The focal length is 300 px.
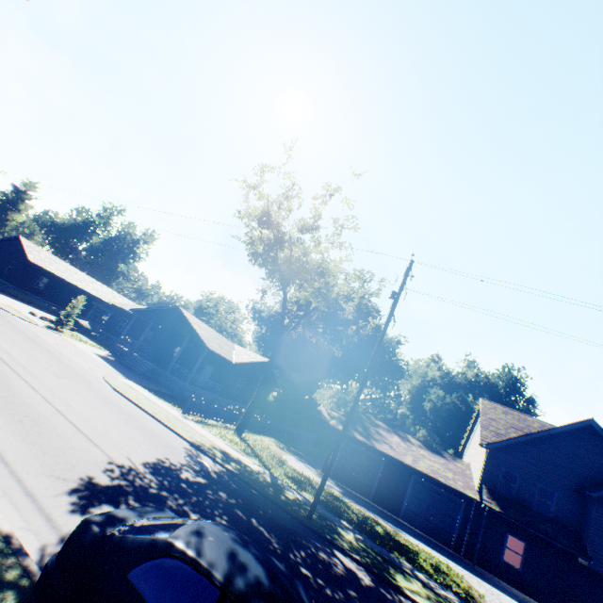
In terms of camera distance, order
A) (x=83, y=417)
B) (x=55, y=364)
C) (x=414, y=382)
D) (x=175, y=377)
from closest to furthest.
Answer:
1. (x=83, y=417)
2. (x=55, y=364)
3. (x=175, y=377)
4. (x=414, y=382)

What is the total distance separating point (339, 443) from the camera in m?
12.2

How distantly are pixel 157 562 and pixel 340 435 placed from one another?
9.89 meters

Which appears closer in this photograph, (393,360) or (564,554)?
(564,554)

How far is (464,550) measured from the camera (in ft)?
62.8

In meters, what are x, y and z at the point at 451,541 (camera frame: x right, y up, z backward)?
(9.75, -15.56, -19.56)

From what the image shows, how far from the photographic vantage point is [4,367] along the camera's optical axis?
11.1m

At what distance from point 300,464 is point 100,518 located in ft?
68.1

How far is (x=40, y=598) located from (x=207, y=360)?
95.5ft

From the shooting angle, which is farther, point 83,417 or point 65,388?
point 65,388

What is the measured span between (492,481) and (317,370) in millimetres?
30468

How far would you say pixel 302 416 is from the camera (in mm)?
51625

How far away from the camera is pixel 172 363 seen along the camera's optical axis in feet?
86.8

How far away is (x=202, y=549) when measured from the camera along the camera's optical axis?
11.4 feet

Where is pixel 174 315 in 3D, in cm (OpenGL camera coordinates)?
(-1217, -131, -2895)

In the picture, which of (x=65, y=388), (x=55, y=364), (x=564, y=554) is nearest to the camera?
(x=65, y=388)

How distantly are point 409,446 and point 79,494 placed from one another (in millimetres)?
23991

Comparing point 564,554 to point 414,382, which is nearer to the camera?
point 564,554

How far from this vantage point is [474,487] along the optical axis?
67.8 ft

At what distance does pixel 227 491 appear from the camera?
1033 centimetres

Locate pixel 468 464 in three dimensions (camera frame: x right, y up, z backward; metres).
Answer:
(13.82, -13.43, -24.92)

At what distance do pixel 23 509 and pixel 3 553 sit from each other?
1311 mm

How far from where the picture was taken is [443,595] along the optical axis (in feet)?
34.6
